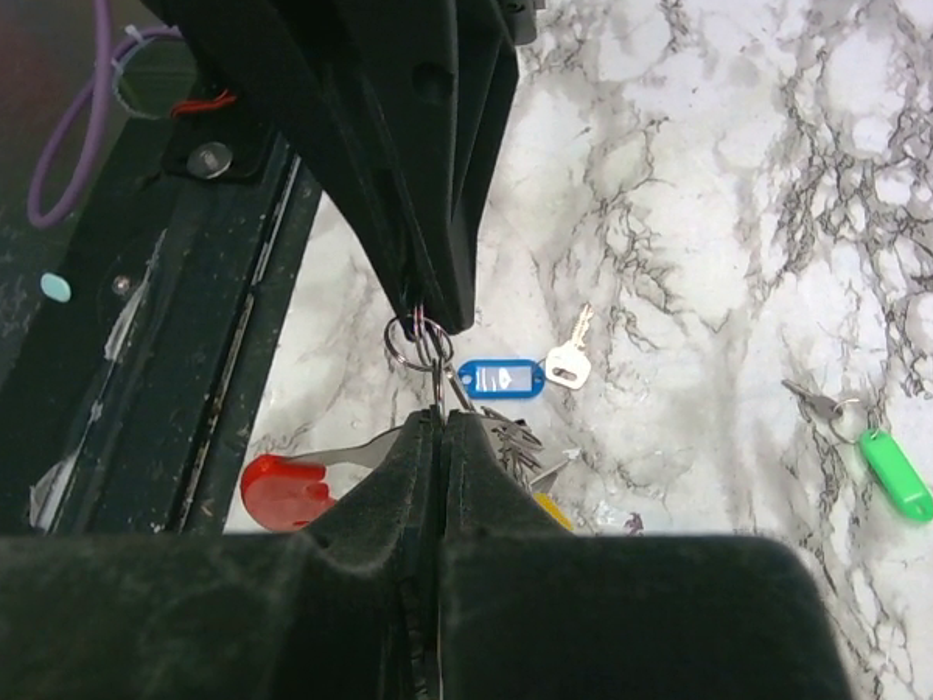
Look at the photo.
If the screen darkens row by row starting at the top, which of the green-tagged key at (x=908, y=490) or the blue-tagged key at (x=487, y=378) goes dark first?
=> the blue-tagged key
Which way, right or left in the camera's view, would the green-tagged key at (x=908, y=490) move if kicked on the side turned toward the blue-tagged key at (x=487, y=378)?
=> right
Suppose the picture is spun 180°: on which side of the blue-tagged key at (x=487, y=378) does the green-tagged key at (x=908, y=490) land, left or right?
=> left
